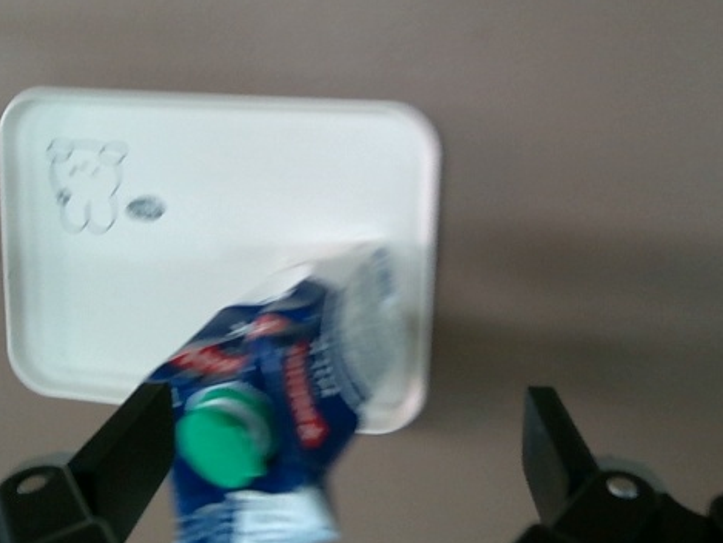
| the green cap located at <224, 441> lateral side vs the fingertips | left |
| the tray located at <204, 229> lateral position vs fingertips (cm; count right as positive) | -11.6 |
| left or right from the jaws to the milk located at <281, 391> | left |
| approach-axis distance from the gripper tips to the milk located at <281, 391> (cm) | 4.9 |
